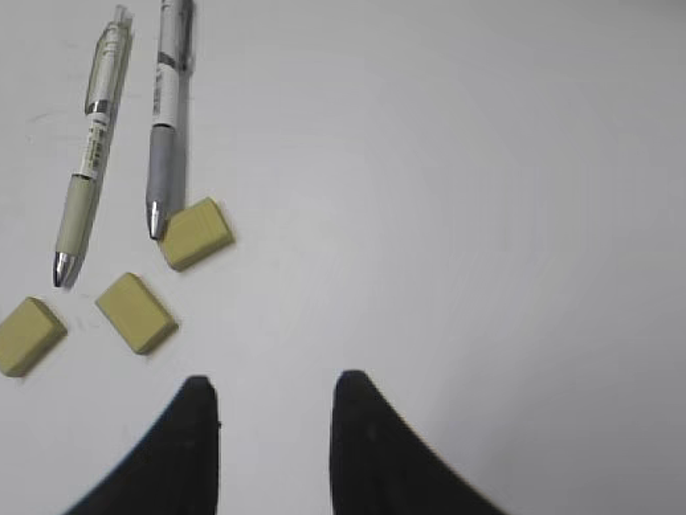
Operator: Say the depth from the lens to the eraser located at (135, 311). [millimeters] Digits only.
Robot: 279
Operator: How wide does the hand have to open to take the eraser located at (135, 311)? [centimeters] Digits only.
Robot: 2.2
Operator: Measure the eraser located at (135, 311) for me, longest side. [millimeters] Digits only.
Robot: 33
